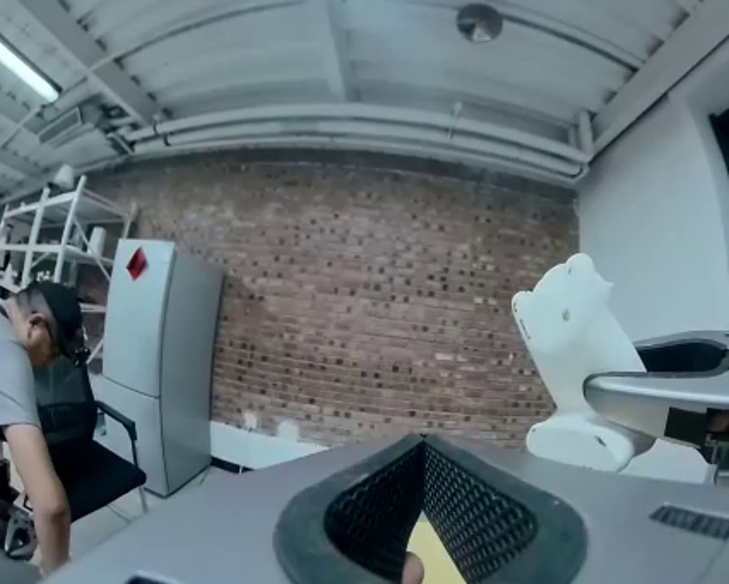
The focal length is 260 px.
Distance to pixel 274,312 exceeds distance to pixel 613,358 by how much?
1.62 meters
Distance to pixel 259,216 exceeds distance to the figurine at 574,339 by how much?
1.71 meters
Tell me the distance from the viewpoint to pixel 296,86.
1.64 meters
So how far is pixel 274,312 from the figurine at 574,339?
1.77 meters
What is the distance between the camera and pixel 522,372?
1.46 meters
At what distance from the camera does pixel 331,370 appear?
1.64 meters
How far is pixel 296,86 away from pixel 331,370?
2.01 meters
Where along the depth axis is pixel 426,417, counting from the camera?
1.51 meters
